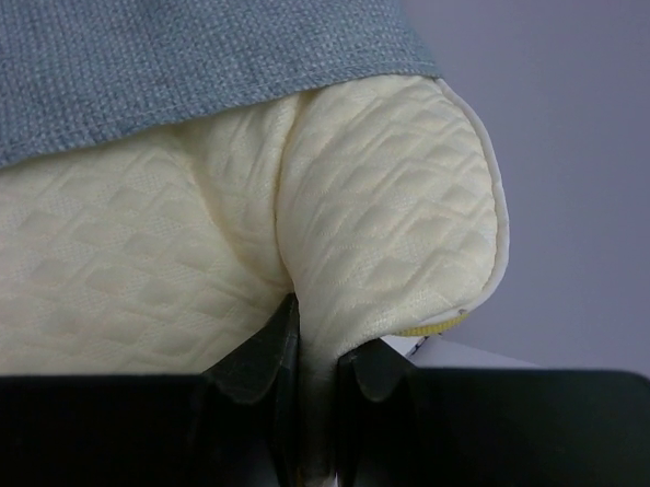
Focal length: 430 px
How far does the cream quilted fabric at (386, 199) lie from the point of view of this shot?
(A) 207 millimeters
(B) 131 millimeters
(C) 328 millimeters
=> B
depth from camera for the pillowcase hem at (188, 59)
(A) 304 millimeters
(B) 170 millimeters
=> B
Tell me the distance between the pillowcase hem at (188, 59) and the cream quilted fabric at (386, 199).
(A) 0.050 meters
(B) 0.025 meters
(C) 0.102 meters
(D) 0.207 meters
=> C
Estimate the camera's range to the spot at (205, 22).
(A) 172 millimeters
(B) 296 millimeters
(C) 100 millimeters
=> A
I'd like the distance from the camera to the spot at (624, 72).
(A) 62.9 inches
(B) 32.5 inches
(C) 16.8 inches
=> C
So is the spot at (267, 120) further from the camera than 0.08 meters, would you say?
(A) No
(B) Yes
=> B
